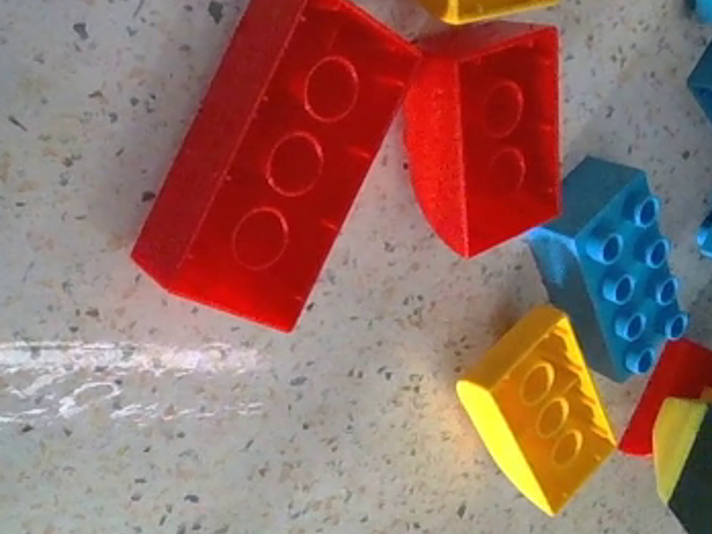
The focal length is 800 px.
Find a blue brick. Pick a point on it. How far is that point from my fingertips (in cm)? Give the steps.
Where the fingertips would meet: at (315, 526), depth ≈ 9.3 cm
Blue brick: at (602, 254), depth ≈ 21.4 cm
Ahead = object depth − fingertip depth = 21.4 − 9.3 = 12.1 cm
Right of the fingertips ≈ 7.9 cm
Down from the fingertips ≈ -2.9 cm
Total distance = √(ahead² + right² + down²) = √(12.1² + 7.9² + (-2.9)²) = 14.7 cm
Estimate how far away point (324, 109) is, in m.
0.156
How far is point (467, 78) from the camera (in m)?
0.170
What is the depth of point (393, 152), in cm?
19.6
